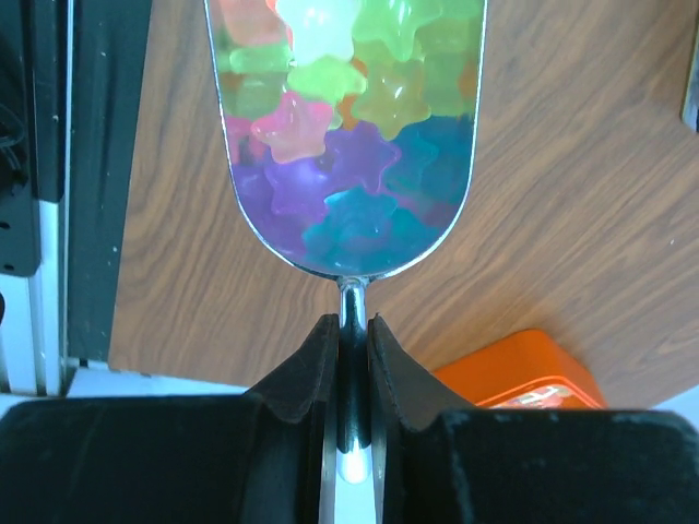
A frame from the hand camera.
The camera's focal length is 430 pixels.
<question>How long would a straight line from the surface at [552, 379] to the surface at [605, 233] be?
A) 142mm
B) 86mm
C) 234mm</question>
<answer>A) 142mm</answer>
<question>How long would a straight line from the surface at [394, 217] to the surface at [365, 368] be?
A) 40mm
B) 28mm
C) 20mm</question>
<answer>A) 40mm</answer>
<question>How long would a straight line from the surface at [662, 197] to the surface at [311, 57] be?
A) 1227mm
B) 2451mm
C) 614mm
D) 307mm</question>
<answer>D) 307mm</answer>
